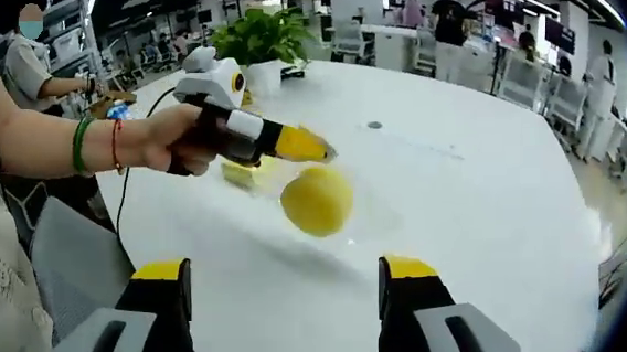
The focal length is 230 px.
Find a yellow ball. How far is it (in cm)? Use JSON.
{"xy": [318, 200], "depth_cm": 23.2}
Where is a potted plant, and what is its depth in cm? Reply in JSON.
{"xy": [262, 40], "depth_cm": 69.6}
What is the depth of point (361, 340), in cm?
19.7
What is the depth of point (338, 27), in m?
3.188
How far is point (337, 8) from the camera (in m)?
4.700
